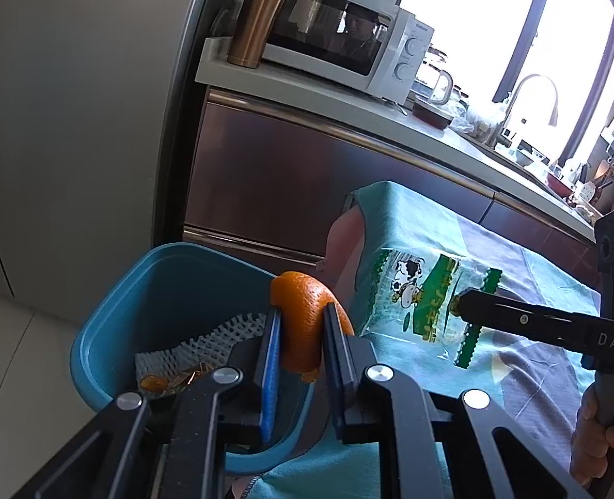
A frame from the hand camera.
I'd like to know the distance between the teal trash bin at pixel [174, 280] and the orange peel at pixel [302, 311].
Answer:
24.2 cm
Which is farther away in this picture, the teal trash bin at pixel [174, 280] or the teal-and-grey tablecloth at pixel [402, 218]?
Answer:
the teal-and-grey tablecloth
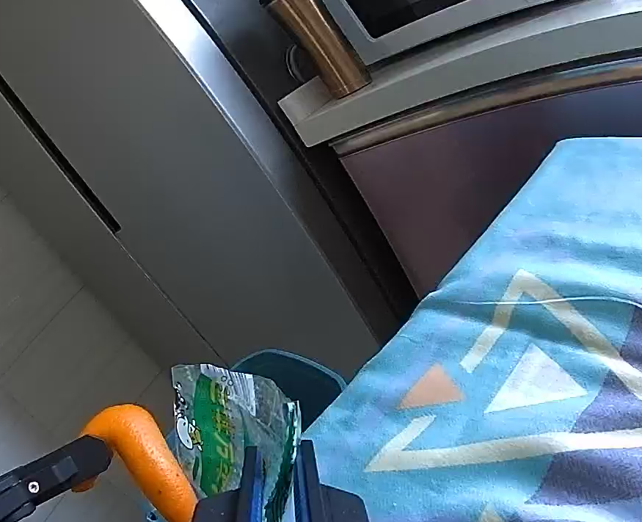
I'd like to know the distance between the spot at [548, 441] and the spot at [232, 78].
Answer:
60.3 cm
Which is farther away in this picture, the spot at [147, 179] or the spot at [276, 164]?
Answer:
the spot at [147, 179]
